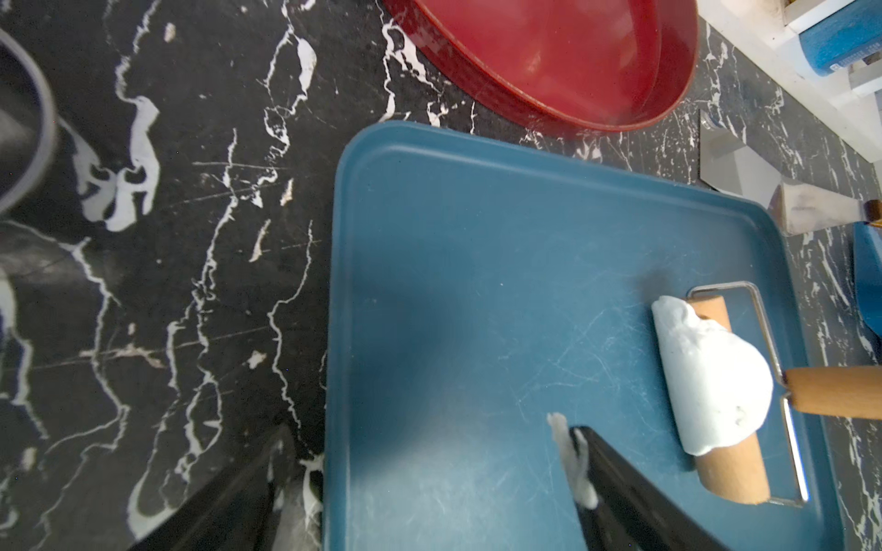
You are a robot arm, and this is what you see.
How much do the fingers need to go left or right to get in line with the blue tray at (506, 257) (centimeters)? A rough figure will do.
4 centimeters to the right
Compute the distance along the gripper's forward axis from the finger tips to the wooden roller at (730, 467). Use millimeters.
48 millimeters
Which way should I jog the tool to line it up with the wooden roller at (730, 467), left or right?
right
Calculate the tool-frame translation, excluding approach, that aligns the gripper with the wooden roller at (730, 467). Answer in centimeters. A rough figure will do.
17 centimeters to the right / 9 centimeters down
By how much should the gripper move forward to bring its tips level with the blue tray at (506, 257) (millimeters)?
93 millimeters
